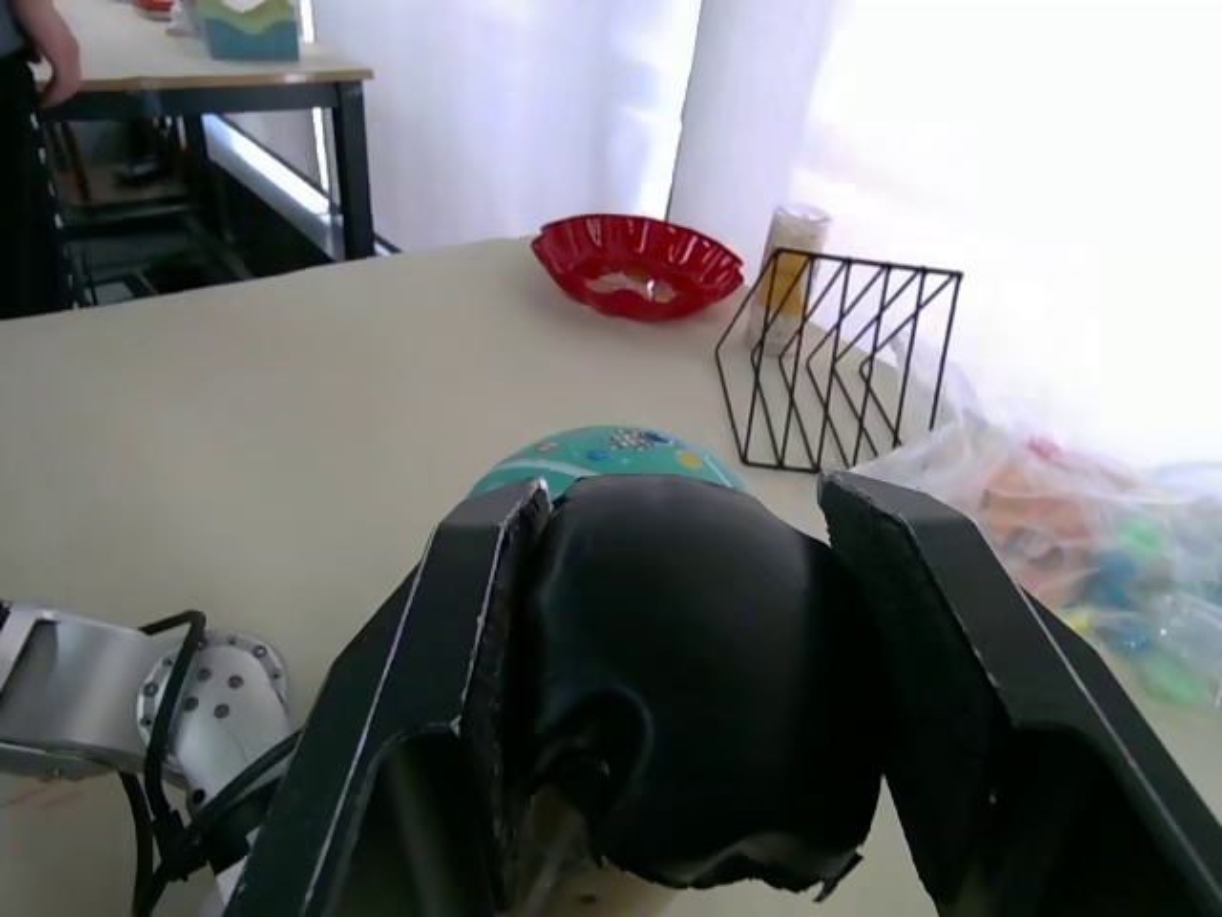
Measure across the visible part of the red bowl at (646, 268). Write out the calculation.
True size ≈ 23.4 cm
Opposite edges: (533, 246), (737, 287)
Apparent size = sqrt((737 - 533)^2 + (287 - 246)^2) = 208 px
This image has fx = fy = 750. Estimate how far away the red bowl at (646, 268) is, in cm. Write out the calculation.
Distance from the camera = focal length * true size / apparent size = 750 * 23.4 / 208 = 84.4 cm
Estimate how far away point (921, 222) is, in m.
0.83
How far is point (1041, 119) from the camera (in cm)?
71.0
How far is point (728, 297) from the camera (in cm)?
88.8
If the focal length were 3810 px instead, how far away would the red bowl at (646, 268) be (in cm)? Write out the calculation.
Distance from the camera = focal length * true size / apparent size = 3810 * 23.4 / 208 = 428.6 cm
